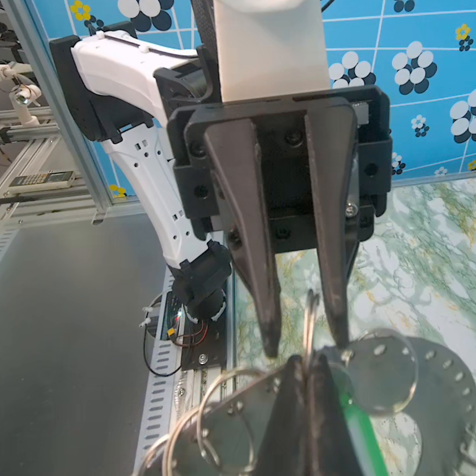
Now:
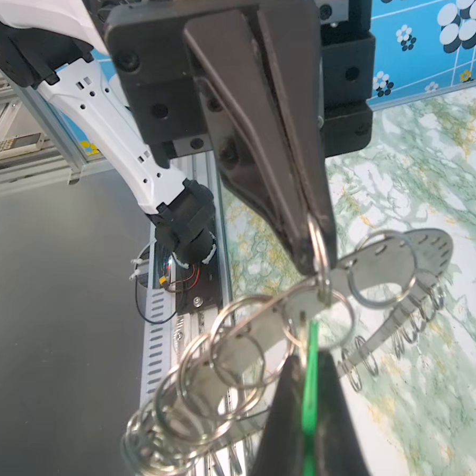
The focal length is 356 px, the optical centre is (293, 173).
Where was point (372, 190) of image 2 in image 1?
[379, 266]
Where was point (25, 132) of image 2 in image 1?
[59, 168]
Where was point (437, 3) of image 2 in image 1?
[450, 100]
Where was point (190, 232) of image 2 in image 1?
[204, 291]
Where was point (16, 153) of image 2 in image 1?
[48, 187]
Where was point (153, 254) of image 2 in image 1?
[164, 304]
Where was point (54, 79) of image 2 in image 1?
[118, 139]
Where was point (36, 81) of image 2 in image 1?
[102, 138]
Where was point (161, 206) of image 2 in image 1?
[184, 263]
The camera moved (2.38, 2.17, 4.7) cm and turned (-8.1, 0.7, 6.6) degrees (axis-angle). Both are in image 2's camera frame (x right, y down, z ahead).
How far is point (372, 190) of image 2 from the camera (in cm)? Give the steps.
Same point in image 1: (379, 266)
Lens distortion: small, but non-square pixels can throw off triangulation
Estimated depth ≈ 67.0 cm
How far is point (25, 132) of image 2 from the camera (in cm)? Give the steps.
Same point in image 1: (59, 168)
Lens distortion: small
With the camera's turn undone = (59, 168) rotated by (8.1, -0.7, -6.6) degrees = (49, 145)
Parallax in x = 49 − 25 = 24 px
Pixels from centre = 49 − 293 = -244 px
Depth = (focal length × move right − pixels from centre × move ahead) ÷ parallax = (356 × 2.38 − (-244) × 4.7) ÷ 24 = (847.28 − (-1146.8)) ÷ 24 = 1994.08 ÷ 24 = 83.1 cm
